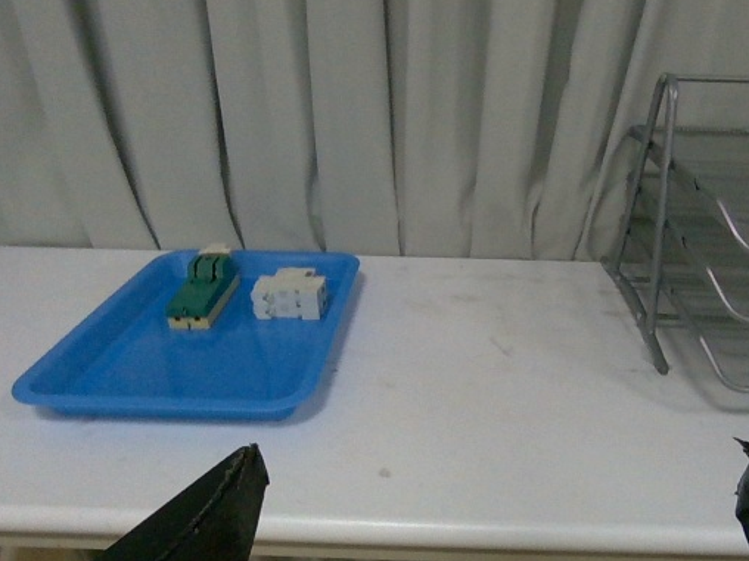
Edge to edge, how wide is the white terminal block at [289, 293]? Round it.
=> 0.08 metres
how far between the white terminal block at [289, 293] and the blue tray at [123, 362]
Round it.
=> 0.18 metres
